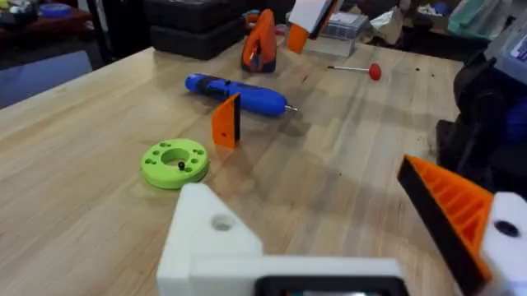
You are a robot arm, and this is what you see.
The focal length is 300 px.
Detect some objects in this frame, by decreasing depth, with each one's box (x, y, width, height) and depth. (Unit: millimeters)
clear plastic box: [320, 12, 48, 27]; 749 mm
black plastic case: [150, 17, 95, 43]; 707 mm
red handled screwdriver: [328, 63, 53, 18]; 698 mm
blue electric screwdriver: [185, 73, 112, 43]; 519 mm
green plastic ring: [141, 138, 68, 51]; 423 mm

